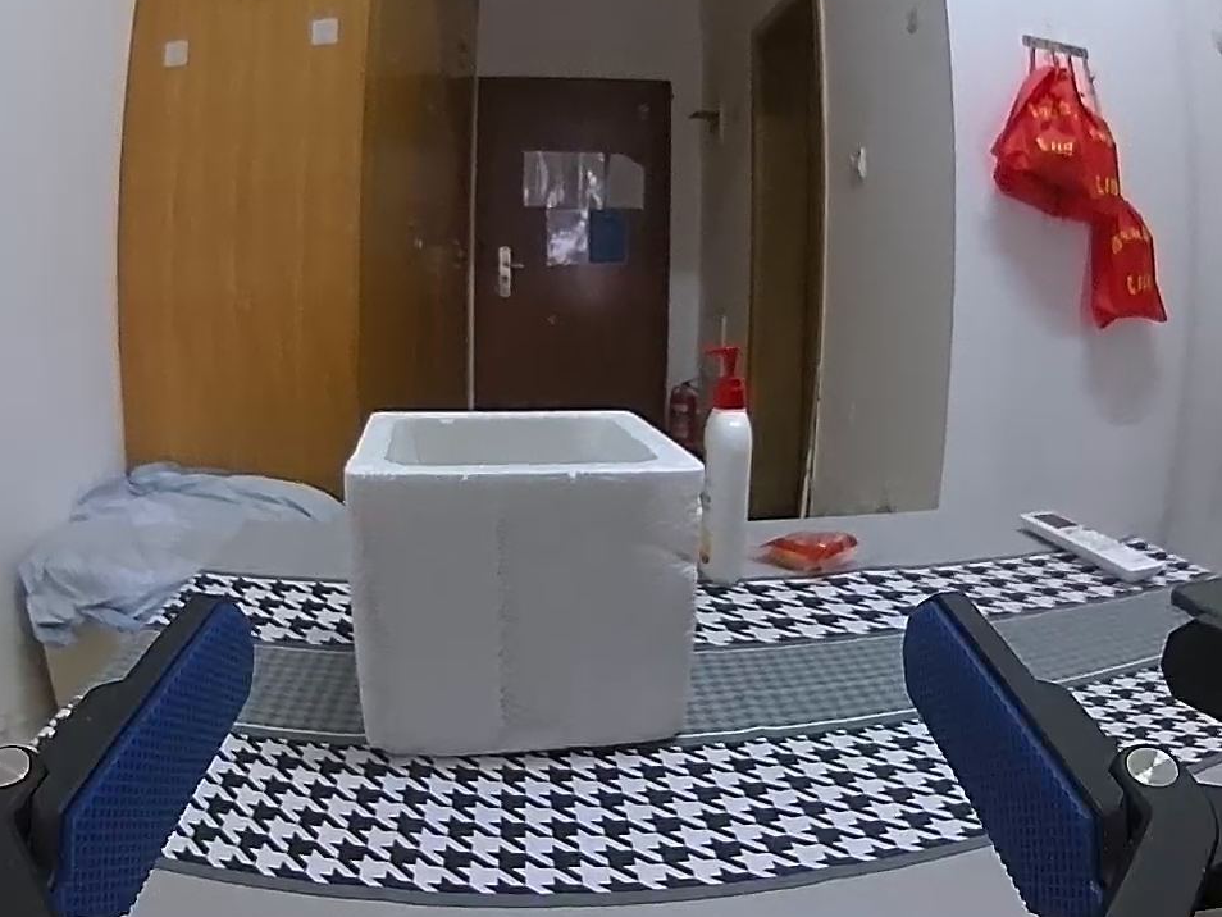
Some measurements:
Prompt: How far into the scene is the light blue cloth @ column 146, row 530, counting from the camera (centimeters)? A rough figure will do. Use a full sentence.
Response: The camera sees the light blue cloth @ column 146, row 530 at a depth of 133 centimeters.

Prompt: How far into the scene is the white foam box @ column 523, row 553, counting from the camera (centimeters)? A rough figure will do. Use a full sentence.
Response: The camera sees the white foam box @ column 523, row 553 at a depth of 37 centimeters.

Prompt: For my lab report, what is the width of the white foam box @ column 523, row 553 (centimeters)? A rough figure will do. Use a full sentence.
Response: Measured across, the white foam box @ column 523, row 553 comes to 17 centimeters.

